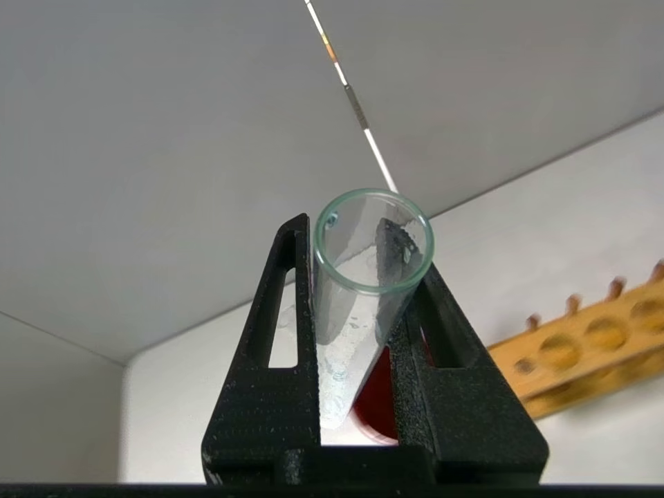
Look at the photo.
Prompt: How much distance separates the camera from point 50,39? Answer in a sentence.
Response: Measured from the camera, point 50,39 is 0.251m away.

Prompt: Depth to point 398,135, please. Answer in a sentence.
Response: In camera coordinates, point 398,135 has a depth of 0.385m.

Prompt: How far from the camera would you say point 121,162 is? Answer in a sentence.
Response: In this image, the depth of point 121,162 is roughly 0.332m.

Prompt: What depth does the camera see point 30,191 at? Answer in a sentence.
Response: Point 30,191 is at a depth of 0.330m.

